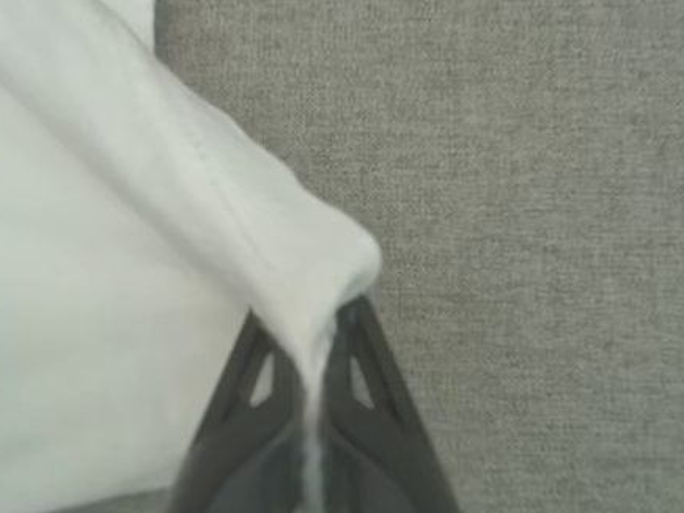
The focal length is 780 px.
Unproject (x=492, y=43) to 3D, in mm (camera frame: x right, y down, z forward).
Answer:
(32, -46, 169)

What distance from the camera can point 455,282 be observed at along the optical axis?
157 mm

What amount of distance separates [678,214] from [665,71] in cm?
3.2

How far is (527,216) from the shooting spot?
160 mm

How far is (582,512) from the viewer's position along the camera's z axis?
0.492ft

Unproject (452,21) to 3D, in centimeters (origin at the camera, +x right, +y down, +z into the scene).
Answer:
(2.4, -5.2, 17.0)

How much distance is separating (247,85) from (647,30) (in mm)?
88

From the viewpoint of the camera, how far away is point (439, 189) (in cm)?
16.1

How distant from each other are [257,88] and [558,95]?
6.4 cm

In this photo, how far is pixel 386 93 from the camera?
0.542 ft

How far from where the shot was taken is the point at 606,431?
0.501 feet

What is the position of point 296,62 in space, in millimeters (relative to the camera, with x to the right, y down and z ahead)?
(-10, -42, 166)

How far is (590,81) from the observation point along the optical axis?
16.8cm

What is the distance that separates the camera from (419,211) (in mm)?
160

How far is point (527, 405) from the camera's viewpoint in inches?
6.02
